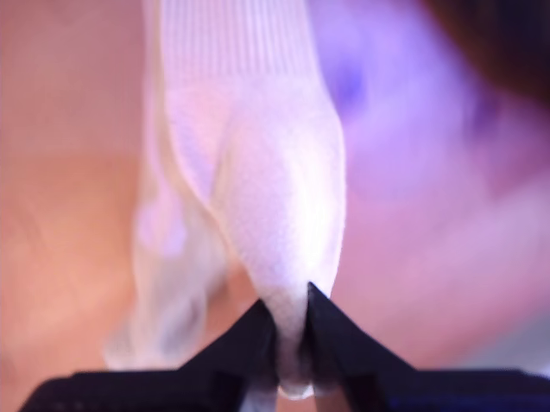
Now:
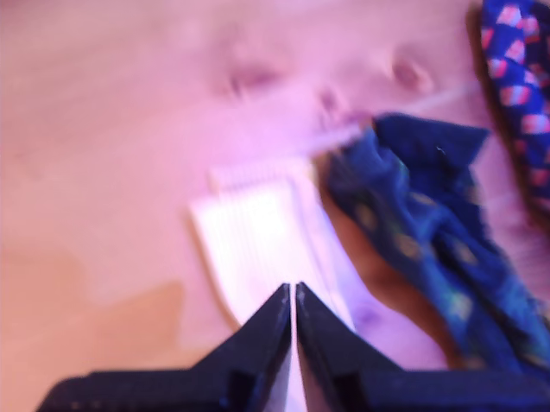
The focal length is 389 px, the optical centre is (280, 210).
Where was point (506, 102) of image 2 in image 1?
out of view
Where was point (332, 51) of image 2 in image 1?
out of view
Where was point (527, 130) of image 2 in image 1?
out of view
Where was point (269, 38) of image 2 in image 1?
out of view
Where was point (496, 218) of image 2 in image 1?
out of view
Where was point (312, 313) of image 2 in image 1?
on the gripper
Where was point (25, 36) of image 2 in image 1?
out of view
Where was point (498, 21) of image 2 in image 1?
out of view
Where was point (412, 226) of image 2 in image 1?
out of view
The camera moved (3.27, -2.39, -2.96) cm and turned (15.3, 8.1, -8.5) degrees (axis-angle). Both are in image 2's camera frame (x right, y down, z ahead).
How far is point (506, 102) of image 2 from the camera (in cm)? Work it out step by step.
Match in image 1: out of view, so can't triangulate
Depth by eye ≈ 30.1 cm
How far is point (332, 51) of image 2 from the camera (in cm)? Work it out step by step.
Match in image 1: out of view, so can't triangulate
Depth by eye ≈ 29.2 cm
